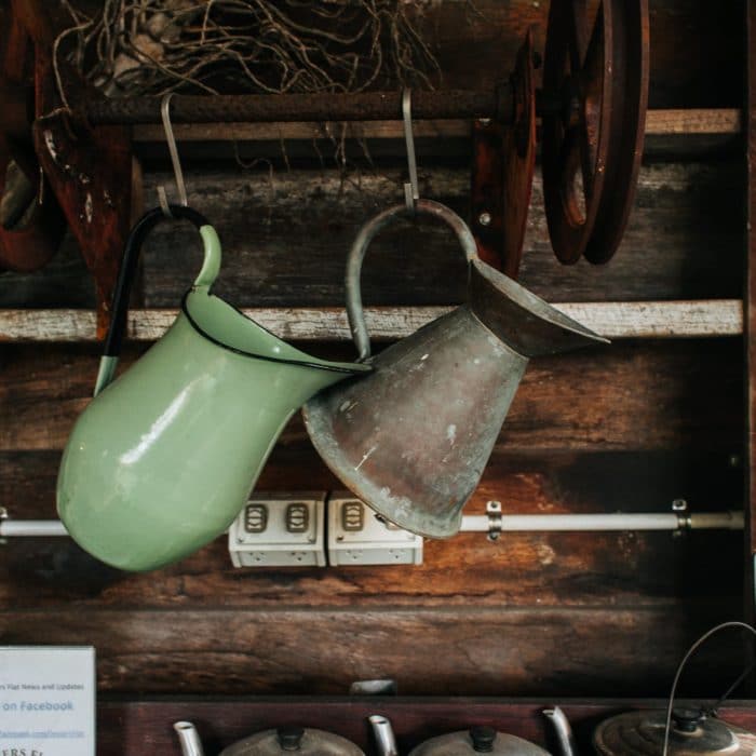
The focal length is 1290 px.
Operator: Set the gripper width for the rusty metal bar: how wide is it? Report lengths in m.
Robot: 0.03 m
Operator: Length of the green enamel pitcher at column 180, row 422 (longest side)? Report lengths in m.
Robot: 0.34 m
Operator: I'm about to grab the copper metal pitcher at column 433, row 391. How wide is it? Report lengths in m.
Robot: 0.17 m
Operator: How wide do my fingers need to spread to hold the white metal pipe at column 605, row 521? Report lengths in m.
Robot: 0.02 m
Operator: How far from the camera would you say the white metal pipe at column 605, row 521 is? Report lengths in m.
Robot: 1.61 m
